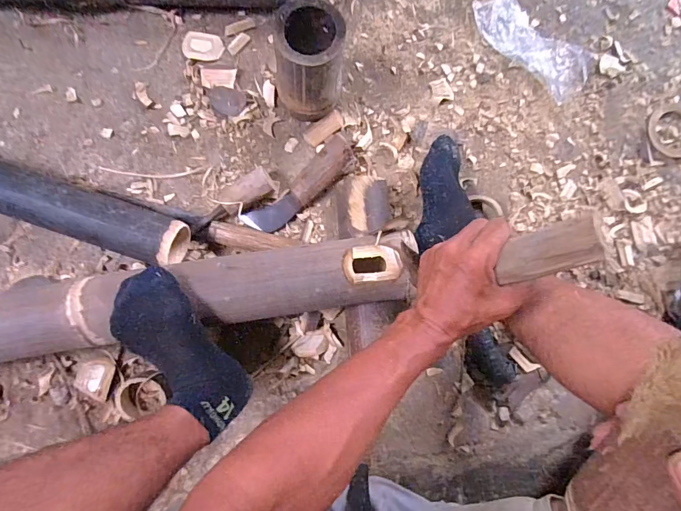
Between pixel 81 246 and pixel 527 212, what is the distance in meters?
0.685

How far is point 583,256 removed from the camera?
32.3 centimetres

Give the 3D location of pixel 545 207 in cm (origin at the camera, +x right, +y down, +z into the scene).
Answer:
(33.5, -7.7, 64.3)

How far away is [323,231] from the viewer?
0.625m

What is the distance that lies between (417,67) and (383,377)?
1.744 feet

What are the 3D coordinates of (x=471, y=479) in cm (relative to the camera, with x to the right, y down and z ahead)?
(19.3, 32.8, 58.0)

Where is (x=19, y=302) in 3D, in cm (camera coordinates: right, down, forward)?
(-38.6, 5.7, 49.4)

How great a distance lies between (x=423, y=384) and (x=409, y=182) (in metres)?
0.313

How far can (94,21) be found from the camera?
2.077ft

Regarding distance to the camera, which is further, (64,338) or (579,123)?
(579,123)

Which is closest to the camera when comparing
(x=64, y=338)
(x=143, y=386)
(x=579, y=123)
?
(x=64, y=338)

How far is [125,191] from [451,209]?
481mm

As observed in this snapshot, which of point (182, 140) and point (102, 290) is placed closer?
point (102, 290)

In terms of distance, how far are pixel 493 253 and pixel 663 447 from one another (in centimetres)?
18.8

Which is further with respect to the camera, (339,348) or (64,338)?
(339,348)

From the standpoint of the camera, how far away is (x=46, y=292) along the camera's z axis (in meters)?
0.511

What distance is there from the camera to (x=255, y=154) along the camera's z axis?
62.9 centimetres

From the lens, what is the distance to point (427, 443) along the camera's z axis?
1.938 ft

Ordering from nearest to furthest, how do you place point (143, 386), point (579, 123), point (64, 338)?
point (64, 338) < point (143, 386) < point (579, 123)

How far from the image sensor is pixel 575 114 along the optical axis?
0.668 m

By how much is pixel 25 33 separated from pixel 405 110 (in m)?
0.598

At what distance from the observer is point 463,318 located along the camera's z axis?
1.237ft

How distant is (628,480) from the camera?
24.3cm
